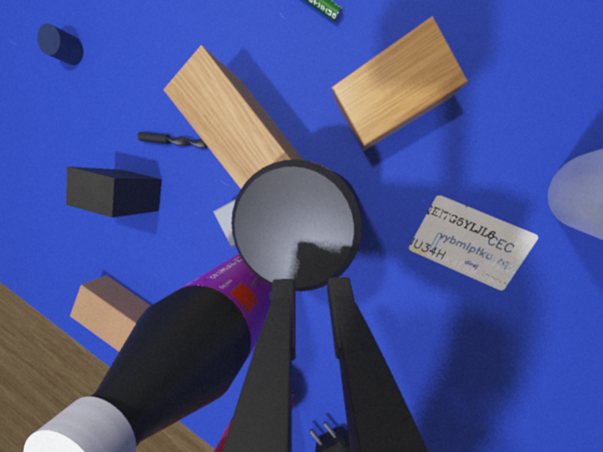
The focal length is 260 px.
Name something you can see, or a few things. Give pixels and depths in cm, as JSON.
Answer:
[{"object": "battery", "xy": [327, 8], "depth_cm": 20.7}, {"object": "card", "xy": [472, 242], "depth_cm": 22.1}, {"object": "block", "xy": [228, 117], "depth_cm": 18.1}, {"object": "can", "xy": [296, 223], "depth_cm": 13.7}, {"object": "bottle", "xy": [167, 364], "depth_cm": 10.8}]

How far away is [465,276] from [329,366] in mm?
159

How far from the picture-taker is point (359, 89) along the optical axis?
0.186 m

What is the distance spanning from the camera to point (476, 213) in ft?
0.711

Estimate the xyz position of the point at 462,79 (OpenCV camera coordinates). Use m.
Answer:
(0.108, -0.098, 0.172)

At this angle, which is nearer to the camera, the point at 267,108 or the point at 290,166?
the point at 290,166

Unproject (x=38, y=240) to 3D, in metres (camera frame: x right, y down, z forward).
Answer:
(-0.333, 0.019, 0.325)

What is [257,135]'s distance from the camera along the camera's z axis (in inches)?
7.05

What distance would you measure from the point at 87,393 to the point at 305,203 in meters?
2.334

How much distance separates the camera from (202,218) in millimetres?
272

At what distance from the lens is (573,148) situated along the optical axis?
0.645 feet

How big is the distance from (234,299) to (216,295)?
0.011 metres

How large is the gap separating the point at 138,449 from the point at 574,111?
2.445 m

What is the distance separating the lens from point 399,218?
231mm

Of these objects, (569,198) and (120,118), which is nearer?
(569,198)

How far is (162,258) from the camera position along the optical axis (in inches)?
11.44

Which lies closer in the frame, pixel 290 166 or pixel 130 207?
pixel 290 166

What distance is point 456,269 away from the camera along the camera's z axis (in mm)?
227
